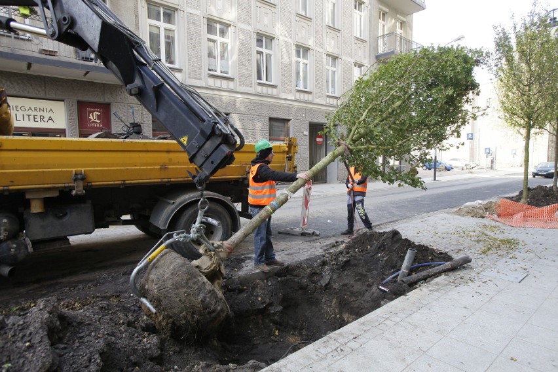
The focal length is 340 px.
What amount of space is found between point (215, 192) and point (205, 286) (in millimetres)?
3593

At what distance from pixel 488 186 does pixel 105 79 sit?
761 inches

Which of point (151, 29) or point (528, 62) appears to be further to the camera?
point (151, 29)

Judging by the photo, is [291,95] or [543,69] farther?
[291,95]

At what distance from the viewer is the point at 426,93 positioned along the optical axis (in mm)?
4785

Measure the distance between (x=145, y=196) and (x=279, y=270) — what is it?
250cm

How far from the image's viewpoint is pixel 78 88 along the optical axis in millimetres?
11227

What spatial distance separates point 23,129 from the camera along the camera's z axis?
34.5 ft

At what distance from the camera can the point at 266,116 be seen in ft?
53.7

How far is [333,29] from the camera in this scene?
19516 millimetres

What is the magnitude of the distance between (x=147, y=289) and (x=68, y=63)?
32.3ft

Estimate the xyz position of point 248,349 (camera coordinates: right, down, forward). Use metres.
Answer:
(-0.29, 1.56, 3.26)

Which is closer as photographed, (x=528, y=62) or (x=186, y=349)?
(x=186, y=349)

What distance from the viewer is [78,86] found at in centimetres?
1122

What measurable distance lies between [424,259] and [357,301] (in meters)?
1.42

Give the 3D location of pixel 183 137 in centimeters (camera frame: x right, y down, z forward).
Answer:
(-89, -45, 316)

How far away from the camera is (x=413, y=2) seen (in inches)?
933

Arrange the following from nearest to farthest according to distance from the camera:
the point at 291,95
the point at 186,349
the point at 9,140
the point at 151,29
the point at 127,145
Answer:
the point at 186,349, the point at 9,140, the point at 127,145, the point at 151,29, the point at 291,95

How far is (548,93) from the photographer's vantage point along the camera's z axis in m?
8.95

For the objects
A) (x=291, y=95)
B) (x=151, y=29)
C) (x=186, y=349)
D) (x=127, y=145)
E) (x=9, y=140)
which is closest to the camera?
(x=186, y=349)

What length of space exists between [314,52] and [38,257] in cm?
1642

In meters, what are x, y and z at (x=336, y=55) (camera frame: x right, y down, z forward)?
(3.39, -7.65, 19.92)

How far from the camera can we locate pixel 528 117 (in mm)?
9336
